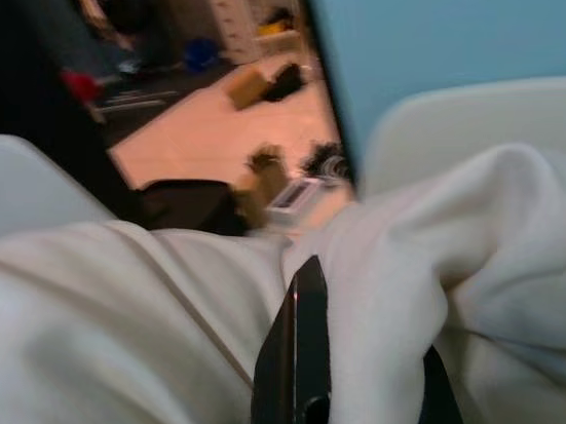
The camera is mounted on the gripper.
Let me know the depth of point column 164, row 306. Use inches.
I'd estimate 4.1 inches.
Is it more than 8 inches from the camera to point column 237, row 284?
No.
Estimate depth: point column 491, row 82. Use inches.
Looks like 15.2 inches.
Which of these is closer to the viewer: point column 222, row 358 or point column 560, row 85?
Point column 222, row 358 sits closer.
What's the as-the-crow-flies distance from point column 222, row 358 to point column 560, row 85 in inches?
~15.0 inches
